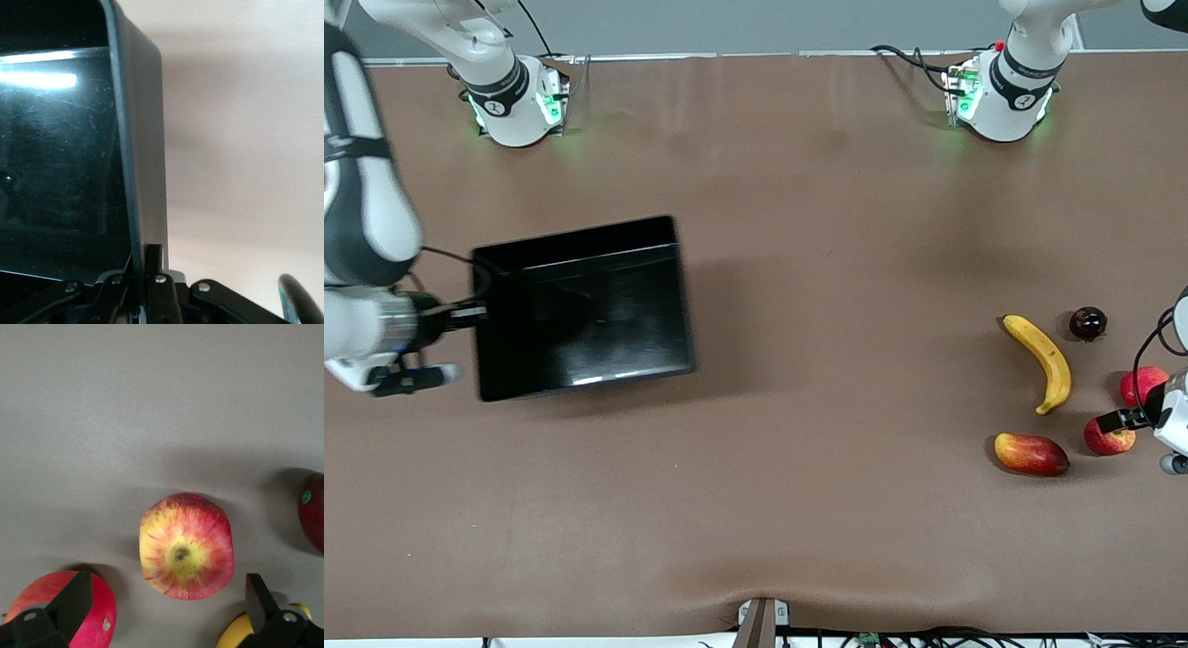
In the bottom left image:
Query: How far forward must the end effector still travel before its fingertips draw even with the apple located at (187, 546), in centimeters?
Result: 0.5
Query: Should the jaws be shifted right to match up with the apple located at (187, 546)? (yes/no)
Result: yes
